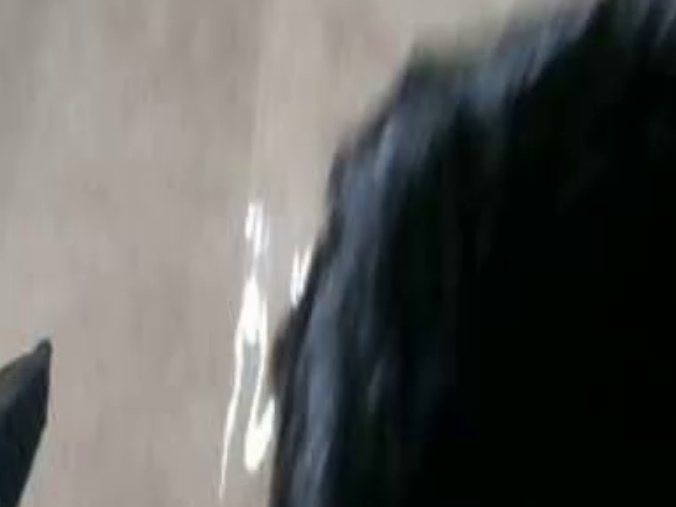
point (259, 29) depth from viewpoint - 58.1 centimetres
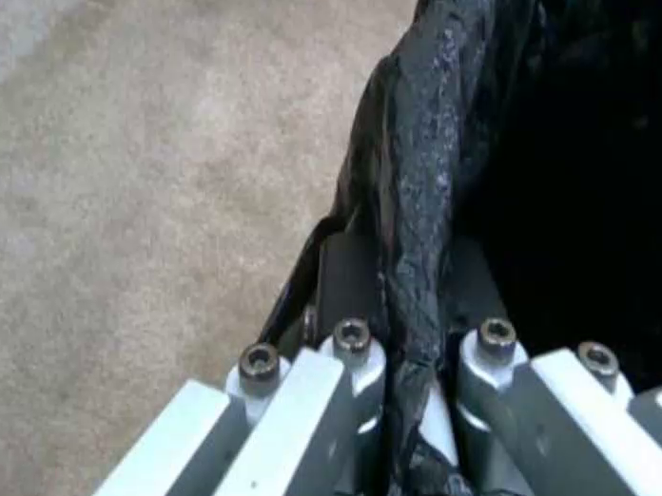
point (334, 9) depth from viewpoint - 89.0 centimetres
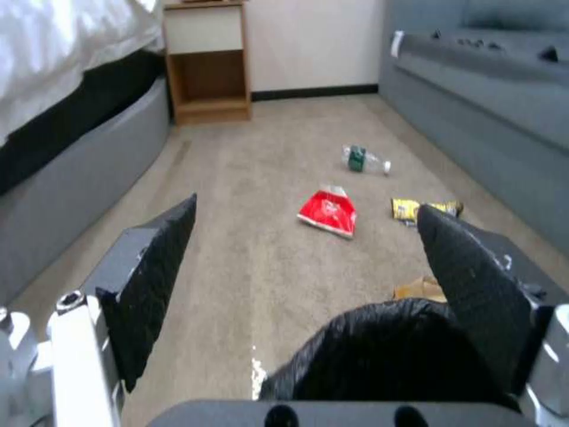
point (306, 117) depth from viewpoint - 156.9 centimetres
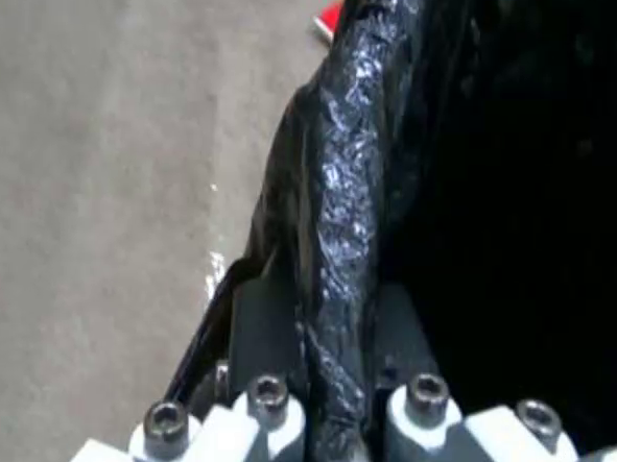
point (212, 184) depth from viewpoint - 59.4 centimetres
